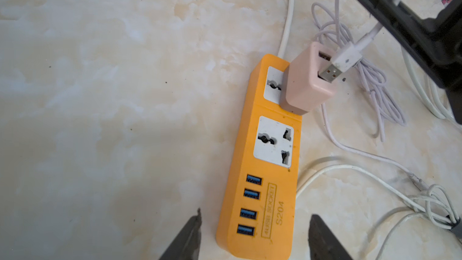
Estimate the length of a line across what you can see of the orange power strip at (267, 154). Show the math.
Actual size ≈ 15.4 cm
Edges: (250, 258), (283, 59)
Apparent size = √((283 − 250)² + (258 − 59)²) = 202 px
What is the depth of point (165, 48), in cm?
19.4
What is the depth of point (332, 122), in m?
0.24
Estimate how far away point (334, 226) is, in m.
0.20
